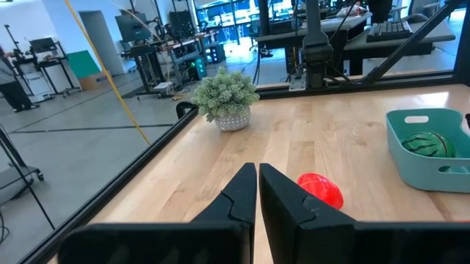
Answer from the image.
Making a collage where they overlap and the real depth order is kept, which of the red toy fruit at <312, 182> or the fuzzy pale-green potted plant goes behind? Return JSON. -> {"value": "the fuzzy pale-green potted plant"}
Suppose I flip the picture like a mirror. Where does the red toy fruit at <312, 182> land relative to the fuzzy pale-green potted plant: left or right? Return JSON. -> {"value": "left"}
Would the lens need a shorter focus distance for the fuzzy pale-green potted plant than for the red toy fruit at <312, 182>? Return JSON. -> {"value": "no"}
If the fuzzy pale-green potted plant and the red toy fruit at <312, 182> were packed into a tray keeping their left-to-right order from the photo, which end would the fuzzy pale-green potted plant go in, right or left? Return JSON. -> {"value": "left"}
